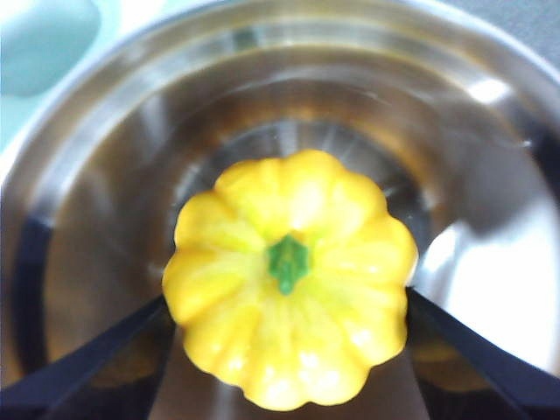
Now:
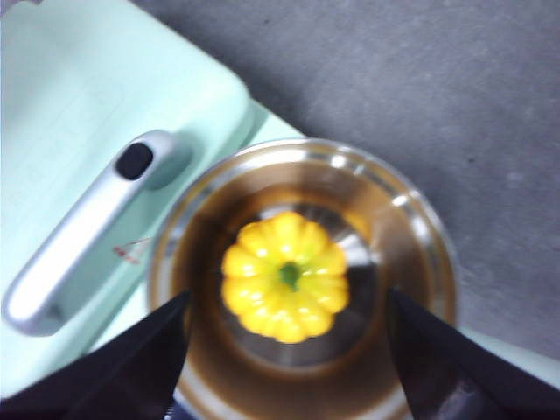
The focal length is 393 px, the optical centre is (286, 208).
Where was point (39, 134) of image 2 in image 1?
out of view
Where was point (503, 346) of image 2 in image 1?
out of view
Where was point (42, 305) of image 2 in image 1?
out of view
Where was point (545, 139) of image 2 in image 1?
out of view
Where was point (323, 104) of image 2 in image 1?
out of view
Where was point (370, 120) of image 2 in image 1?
out of view
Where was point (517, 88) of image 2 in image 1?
out of view
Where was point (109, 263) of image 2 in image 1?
out of view
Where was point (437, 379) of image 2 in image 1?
on the gripper
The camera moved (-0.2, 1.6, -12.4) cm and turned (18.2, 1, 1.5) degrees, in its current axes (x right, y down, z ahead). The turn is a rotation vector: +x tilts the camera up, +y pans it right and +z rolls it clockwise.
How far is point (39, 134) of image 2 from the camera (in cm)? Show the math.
Same point in image 1: out of view, so can't triangulate
Depth by eye: about 25.7 cm
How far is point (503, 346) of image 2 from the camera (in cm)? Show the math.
Same point in image 1: out of view, so can't triangulate
Depth by eye: about 21.9 cm
